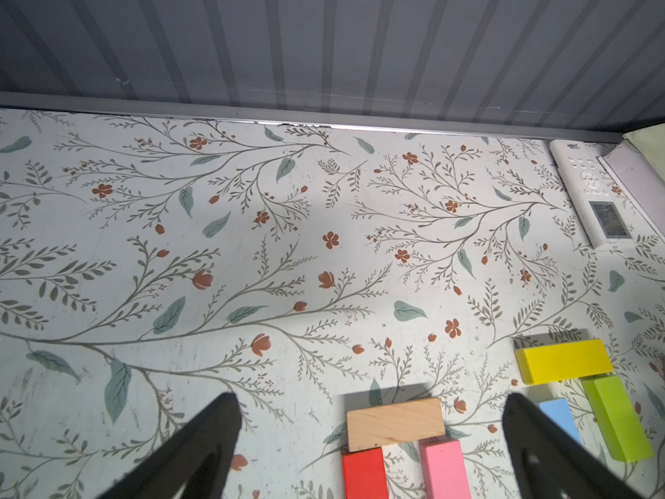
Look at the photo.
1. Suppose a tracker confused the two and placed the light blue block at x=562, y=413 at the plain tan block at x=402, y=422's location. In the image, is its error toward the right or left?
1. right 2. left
2
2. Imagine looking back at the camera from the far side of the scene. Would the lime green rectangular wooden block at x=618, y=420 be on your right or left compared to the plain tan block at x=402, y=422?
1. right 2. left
2
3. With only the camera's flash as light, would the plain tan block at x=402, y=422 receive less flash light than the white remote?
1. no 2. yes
1
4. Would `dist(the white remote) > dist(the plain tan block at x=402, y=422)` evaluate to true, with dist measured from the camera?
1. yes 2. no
1
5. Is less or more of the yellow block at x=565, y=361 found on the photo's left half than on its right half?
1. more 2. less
2
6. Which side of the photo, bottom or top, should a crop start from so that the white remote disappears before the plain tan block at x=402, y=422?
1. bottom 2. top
2
